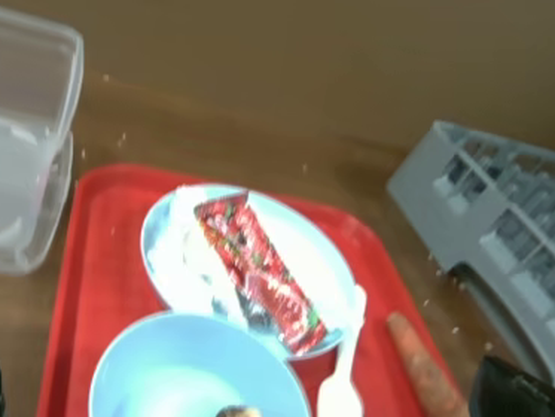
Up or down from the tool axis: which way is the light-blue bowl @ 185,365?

Down.

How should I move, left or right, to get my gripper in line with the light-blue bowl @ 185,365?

Left.

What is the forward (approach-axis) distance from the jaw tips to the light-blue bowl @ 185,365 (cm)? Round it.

16 cm.

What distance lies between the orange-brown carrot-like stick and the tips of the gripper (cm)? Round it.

31 cm.

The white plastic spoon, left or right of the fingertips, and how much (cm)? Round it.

Right: 7 cm.

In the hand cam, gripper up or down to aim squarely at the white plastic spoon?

Down.

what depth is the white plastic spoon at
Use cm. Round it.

32 cm.

